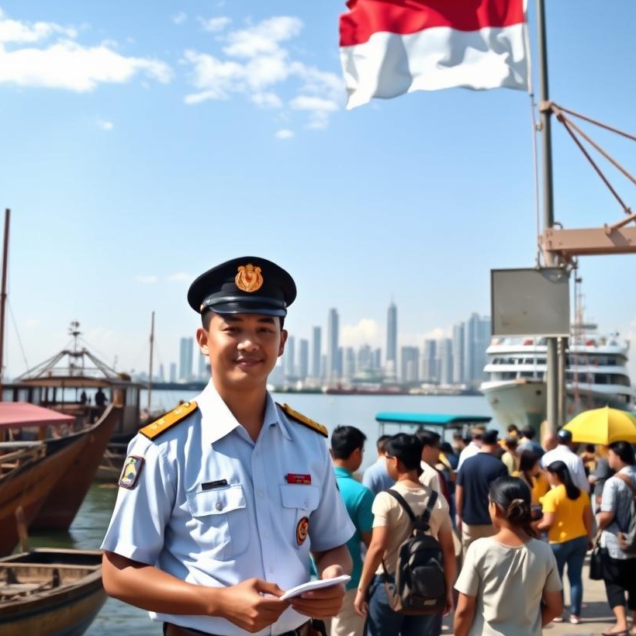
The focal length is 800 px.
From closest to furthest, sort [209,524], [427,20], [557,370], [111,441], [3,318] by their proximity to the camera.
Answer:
[209,524]
[557,370]
[427,20]
[3,318]
[111,441]

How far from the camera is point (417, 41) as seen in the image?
10967 mm

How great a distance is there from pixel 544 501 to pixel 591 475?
6.40 meters

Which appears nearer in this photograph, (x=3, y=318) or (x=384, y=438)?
(x=384, y=438)

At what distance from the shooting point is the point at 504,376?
45.2 metres

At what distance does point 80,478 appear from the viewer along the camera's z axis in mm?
21674

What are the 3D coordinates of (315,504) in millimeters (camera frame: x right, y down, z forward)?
(-8, 535, 2284)

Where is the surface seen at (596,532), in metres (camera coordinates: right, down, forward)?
(2.52, 1.94, 7.12)

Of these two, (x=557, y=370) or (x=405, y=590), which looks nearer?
(x=405, y=590)

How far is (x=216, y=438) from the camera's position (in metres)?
2.18

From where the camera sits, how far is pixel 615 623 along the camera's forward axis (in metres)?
7.38

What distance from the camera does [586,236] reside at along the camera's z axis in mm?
7271

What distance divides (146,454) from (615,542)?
5.84 meters

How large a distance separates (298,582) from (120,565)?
48cm

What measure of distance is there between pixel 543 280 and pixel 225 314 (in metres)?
6.11

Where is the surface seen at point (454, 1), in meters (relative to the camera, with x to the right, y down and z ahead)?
(1.88, -4.33, 10.97)

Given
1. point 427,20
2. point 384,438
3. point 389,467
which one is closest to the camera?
point 389,467

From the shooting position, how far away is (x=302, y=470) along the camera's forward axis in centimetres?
230

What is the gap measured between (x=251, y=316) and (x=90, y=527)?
22.7 meters

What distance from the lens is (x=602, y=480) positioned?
9.37 m

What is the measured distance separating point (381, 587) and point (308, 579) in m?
2.63

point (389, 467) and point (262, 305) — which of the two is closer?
point (262, 305)

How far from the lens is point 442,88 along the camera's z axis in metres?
10.9
